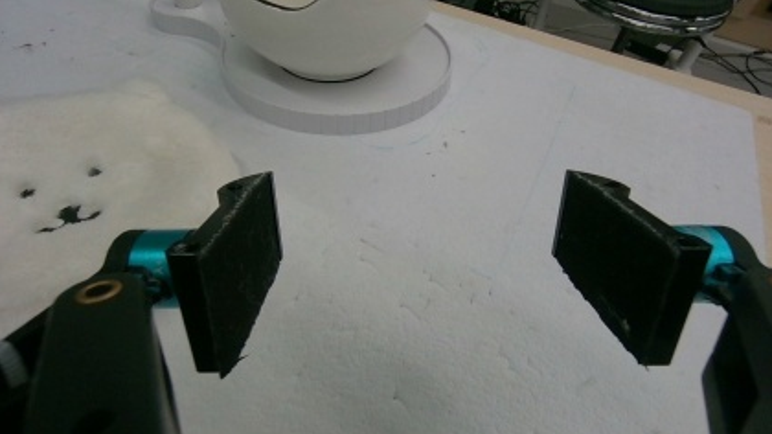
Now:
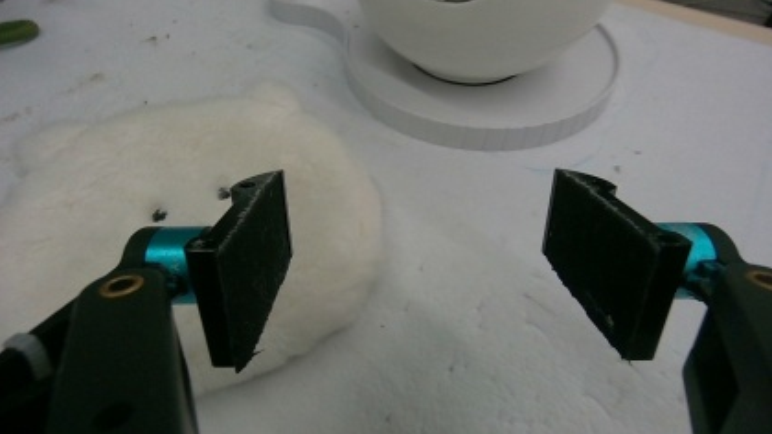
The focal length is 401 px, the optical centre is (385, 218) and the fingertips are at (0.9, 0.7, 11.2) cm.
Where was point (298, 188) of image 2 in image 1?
[164, 165]
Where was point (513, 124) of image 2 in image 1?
[362, 111]
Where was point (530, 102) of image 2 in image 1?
[378, 94]
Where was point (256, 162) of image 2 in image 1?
[125, 145]
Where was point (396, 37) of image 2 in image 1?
[259, 43]
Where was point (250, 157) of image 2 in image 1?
[120, 141]
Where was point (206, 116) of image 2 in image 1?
[76, 107]
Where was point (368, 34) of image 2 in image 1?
[240, 41]
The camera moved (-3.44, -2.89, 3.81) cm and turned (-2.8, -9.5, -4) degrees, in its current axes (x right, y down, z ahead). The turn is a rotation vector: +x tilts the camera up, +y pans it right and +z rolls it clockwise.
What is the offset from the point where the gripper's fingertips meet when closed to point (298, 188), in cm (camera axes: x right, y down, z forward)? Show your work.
Same point in image 1: (164, 165)
Lens distortion: small
Corrected for the turn = (164, 165) rotated by (2.8, 9.5, 4) degrees = (247, 137)
Parallax in x = 247 - 298 = -51 px
Pixels from centre = 247 - 385 = -138 px
Depth = (focal length * move right - pixels from centre * move ahead) / parallax = (401 * (-3.44) - (-138) * 3.81) / (-51) = (-1379.44 - (-525.78)) / (-51) = -853.66 / (-51) = 16.7 cm
Right of the camera = (x - centre x) * depth / focal length = (298 - 385) * 16.7 / 401 = -3.6 cm
Down from the camera = (y - centre y) * depth / focal length = (188 - 218) * 16.7 / 401 = -1.2 cm
Offset = (right, down, depth) - fingertips = (-3.6, -1.2, 16.7) - (0.9, 0.7, 11.2) = (-4.5, -1.9, 5.5) cm
Between the fingers? no
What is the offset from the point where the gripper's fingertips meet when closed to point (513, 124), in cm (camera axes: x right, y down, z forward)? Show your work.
Same point in image 1: (362, 111)
Lens distortion: small
Corrected for the turn = (362, 111) rotated by (2.8, 9.5, 4) degrees = (437, 90)
Parallax in x = 437 - 513 = -76 px
Pixels from centre = 437 - 385 = 52 px
Depth = (focal length * move right - pixels from centre * move ahead) / parallax = (401 * (-3.44) - 52 * 3.81) / (-76) = (-1379.44 - 198.12) / (-76) = -1577.56 / (-76) = 20.8 cm
Right of the camera = (x - centre x) * depth / focal length = (513 - 385) * 20.8 / 401 = 6.6 cm
Down from the camera = (y - centre y) * depth / focal length = (124 - 218) * 20.8 / 401 = -4.9 cm
Offset = (right, down, depth) - fingertips = (6.6, -4.9, 20.8) - (0.9, 0.7, 11.2) = (5.7, -5.6, 9.6) cm
Between the fingers? no
